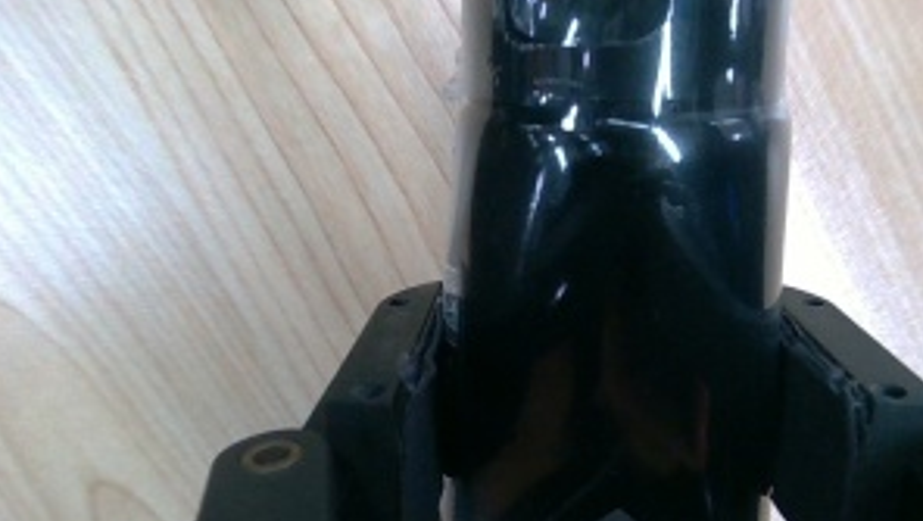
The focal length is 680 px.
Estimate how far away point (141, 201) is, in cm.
14.3
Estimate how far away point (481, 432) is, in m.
0.084
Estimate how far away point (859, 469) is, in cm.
7.2
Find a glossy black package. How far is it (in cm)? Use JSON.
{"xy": [609, 428], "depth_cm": 7.9}
